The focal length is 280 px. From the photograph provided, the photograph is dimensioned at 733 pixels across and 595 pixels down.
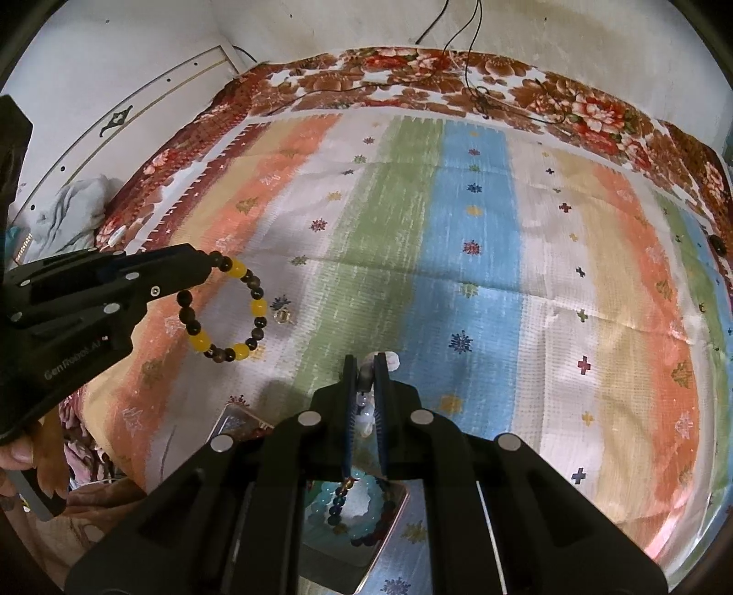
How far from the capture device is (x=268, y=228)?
36.0 cm

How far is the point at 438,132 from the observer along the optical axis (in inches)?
17.93

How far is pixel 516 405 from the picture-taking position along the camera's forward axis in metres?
0.212

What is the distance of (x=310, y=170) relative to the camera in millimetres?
422

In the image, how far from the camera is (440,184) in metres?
0.371

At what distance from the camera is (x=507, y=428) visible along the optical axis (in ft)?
0.663

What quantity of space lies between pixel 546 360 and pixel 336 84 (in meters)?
0.823

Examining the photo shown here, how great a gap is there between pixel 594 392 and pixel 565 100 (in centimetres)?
76.7

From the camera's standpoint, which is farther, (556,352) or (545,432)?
(556,352)

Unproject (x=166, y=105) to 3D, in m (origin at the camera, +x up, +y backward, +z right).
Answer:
(0.664, -0.616, -0.696)

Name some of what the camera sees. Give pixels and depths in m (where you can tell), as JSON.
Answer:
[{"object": "shallow tray", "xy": [399, 513], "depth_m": 0.171}, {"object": "small gold ring", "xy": [283, 316]}]

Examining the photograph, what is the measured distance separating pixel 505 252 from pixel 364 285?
168 mm

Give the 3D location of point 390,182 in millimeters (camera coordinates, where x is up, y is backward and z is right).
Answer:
(164, -383, 34)

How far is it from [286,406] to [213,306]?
154 mm

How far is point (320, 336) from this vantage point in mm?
273

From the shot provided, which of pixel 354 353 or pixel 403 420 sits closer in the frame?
pixel 403 420

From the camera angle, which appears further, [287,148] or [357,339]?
[287,148]

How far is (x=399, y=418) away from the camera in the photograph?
80 mm
